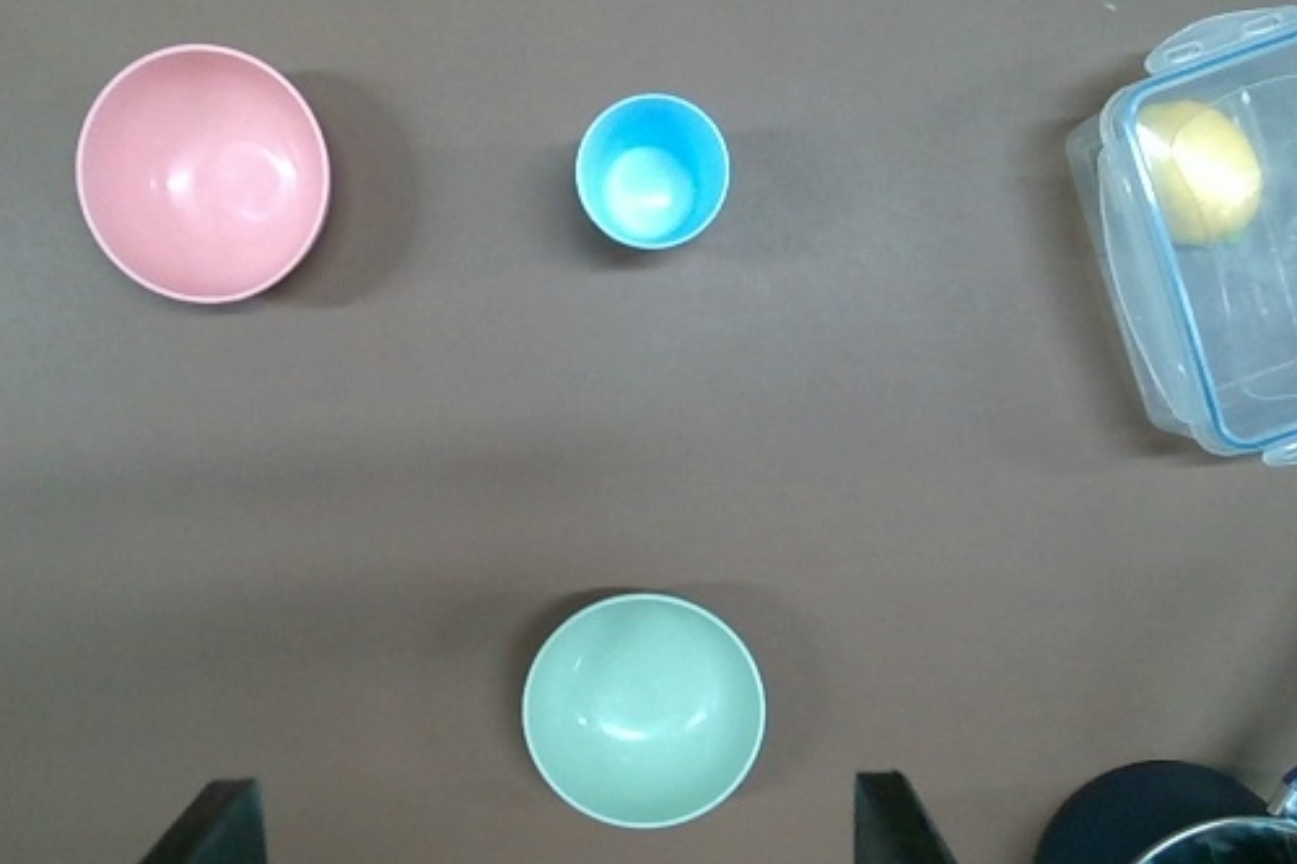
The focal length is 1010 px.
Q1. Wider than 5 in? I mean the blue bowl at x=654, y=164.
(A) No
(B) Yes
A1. A

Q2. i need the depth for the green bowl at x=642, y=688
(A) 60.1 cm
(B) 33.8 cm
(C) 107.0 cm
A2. A

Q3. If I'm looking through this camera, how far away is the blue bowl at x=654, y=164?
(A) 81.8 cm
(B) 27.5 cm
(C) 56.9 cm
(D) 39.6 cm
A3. C

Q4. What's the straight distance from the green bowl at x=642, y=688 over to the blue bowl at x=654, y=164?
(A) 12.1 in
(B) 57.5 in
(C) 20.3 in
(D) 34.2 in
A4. A

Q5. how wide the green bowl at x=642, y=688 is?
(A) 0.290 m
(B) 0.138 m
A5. B

